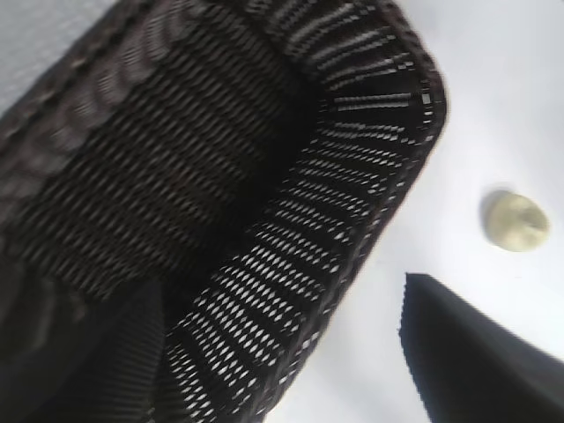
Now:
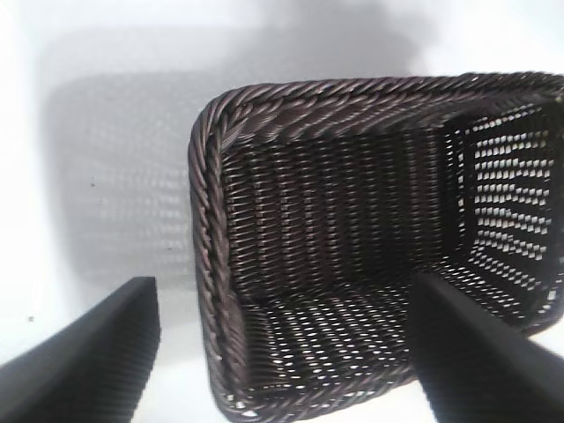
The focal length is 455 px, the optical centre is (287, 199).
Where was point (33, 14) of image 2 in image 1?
out of view
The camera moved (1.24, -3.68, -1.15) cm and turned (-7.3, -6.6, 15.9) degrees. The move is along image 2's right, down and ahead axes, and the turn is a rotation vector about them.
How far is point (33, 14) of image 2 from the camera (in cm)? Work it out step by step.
Match in image 1: out of view, so can't triangulate
Depth ≈ 27.4 cm
